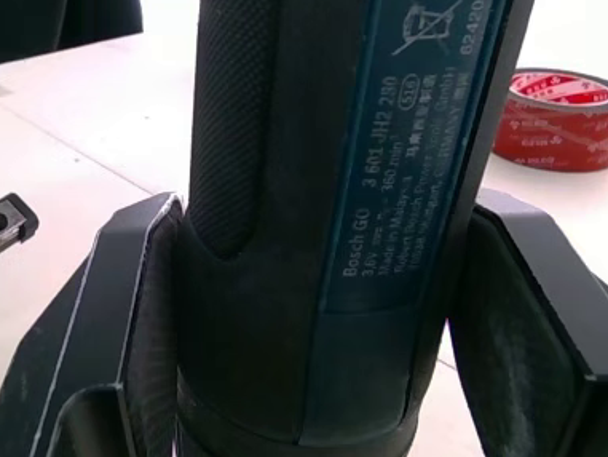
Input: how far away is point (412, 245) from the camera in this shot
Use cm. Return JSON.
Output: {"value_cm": 7.2}
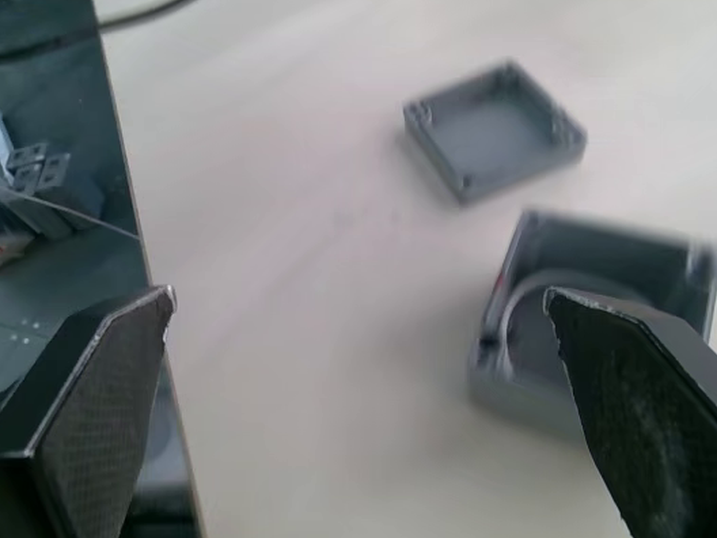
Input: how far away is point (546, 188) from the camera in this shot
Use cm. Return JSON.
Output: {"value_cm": 28.1}
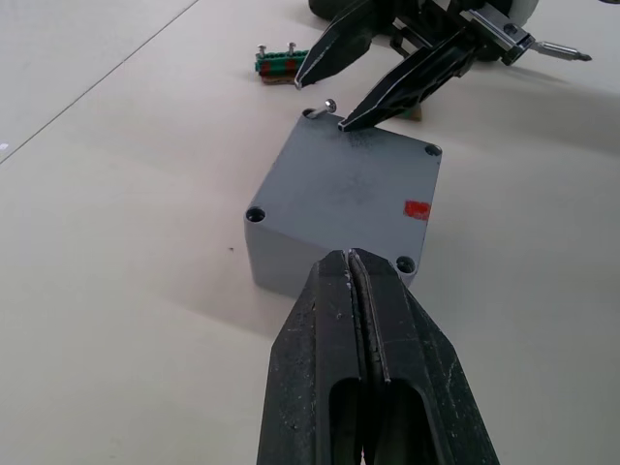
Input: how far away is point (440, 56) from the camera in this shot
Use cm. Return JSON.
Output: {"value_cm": 18.1}
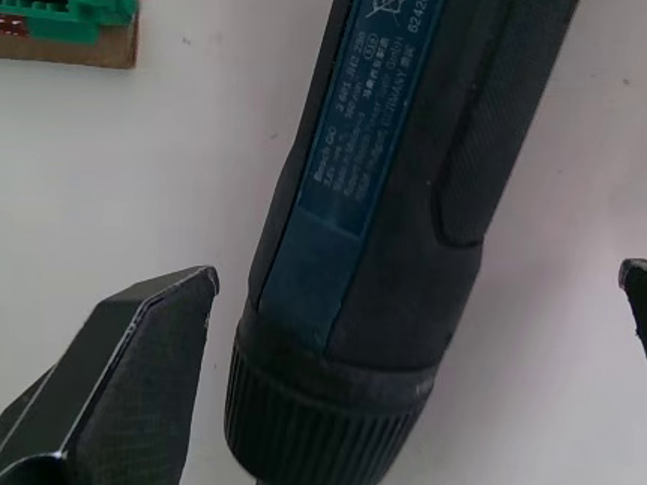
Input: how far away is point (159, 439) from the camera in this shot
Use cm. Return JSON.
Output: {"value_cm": 8.3}
